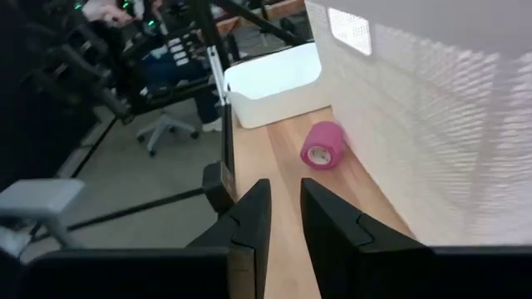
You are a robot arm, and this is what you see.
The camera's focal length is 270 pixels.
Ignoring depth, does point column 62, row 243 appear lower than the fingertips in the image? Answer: Yes.
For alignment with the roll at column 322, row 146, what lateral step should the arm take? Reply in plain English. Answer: Relative to the jaws, the side-to-side position of the roll at column 322, row 146 is 5.9 cm to the right.
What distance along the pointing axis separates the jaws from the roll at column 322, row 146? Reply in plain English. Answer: Moving straight along its axis, the tool tip reaches the level of the roll at column 322, row 146 after 22.1 cm.
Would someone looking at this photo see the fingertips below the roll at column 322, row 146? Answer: Yes.
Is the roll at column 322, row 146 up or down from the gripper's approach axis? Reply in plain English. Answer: In the tool frame, pointing straight at the roll at column 322, row 146 requires the gripper to move down.
